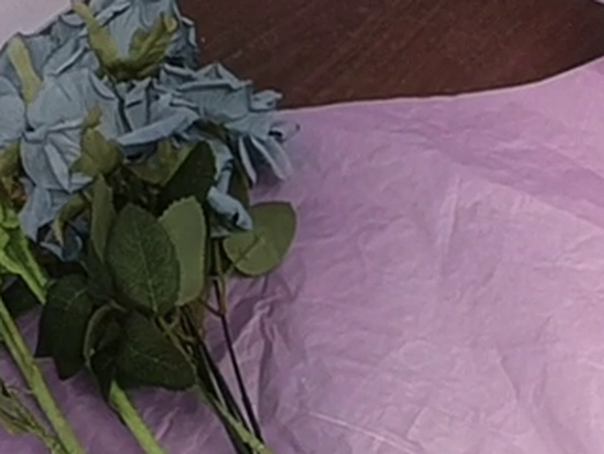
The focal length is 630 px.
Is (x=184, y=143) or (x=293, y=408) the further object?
(x=184, y=143)

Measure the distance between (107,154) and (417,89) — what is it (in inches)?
8.65

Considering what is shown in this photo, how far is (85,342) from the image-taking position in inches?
10.39

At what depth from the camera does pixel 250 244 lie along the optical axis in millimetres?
334

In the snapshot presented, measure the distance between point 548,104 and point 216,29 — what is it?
10.45 inches

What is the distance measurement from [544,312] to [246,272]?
15.4 centimetres

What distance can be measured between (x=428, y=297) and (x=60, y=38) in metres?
0.248

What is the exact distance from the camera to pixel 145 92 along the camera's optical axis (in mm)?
315

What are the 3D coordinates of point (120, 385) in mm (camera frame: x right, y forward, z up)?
(-85, 279, -72)

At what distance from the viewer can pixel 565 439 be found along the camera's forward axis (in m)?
0.251

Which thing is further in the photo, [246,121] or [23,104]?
[246,121]

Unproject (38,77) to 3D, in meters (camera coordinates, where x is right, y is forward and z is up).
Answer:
(-0.132, 0.292, 0.075)

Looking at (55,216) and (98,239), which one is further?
(55,216)

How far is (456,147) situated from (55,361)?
0.836ft

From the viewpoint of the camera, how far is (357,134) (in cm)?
38.3

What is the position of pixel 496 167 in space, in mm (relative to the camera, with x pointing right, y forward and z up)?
(111, 349, 35)

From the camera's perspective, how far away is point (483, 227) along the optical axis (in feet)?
1.072

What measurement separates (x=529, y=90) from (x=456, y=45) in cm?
8.0

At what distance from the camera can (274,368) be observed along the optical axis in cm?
29.8

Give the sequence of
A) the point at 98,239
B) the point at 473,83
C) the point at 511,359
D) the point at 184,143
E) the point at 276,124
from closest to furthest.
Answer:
1. the point at 98,239
2. the point at 511,359
3. the point at 184,143
4. the point at 276,124
5. the point at 473,83

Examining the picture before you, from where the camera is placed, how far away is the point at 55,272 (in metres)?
0.333

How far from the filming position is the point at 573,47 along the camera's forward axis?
42.7cm

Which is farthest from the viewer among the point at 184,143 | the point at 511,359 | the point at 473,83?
the point at 473,83
